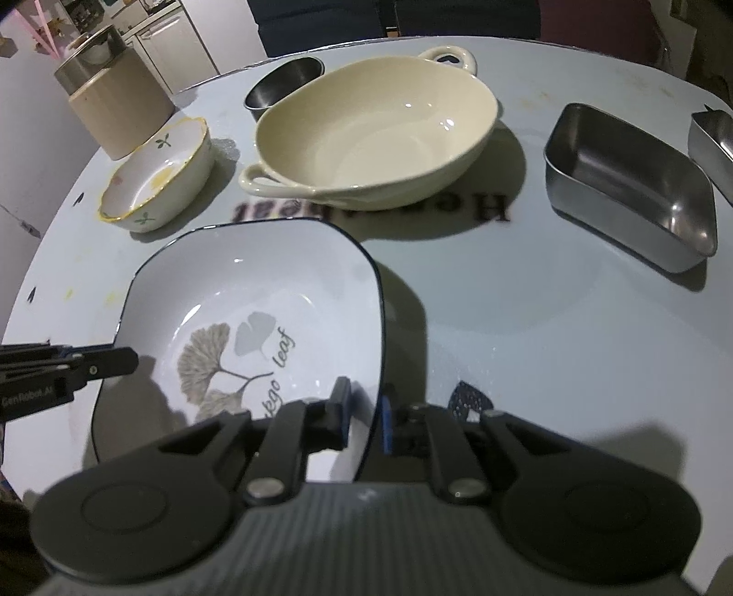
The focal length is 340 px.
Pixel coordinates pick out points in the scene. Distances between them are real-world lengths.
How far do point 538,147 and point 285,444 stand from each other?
0.935 feet

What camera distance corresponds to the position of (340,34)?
67.5 centimetres

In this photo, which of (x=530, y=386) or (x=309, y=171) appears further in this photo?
(x=309, y=171)

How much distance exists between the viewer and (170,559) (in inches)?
1.32

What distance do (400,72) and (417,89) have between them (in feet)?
0.07

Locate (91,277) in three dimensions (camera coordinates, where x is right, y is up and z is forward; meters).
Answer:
(-0.317, 0.040, 0.300)

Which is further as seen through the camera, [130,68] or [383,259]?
[130,68]

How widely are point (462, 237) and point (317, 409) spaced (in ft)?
0.52

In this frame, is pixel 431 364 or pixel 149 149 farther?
pixel 149 149

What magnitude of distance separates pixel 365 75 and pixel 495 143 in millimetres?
130

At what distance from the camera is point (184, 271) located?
0.20 meters

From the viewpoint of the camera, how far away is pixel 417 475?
15.5 centimetres

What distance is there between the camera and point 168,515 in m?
0.04

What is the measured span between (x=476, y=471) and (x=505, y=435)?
0.055ft

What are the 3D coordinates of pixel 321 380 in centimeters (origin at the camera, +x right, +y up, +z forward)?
(-2.2, -3.6, 17.2)

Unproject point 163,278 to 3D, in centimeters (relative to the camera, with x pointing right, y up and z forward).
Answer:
(-13.2, 2.1, 19.6)

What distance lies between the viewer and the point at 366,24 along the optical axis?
0.62 meters

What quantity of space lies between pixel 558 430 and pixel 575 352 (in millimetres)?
46

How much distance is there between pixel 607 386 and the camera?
15.4cm

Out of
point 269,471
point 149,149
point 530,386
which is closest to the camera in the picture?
point 269,471

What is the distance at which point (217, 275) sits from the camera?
8.00 inches

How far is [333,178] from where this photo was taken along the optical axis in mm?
259

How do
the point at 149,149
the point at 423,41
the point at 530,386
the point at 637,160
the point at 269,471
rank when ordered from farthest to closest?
1. the point at 423,41
2. the point at 149,149
3. the point at 637,160
4. the point at 530,386
5. the point at 269,471
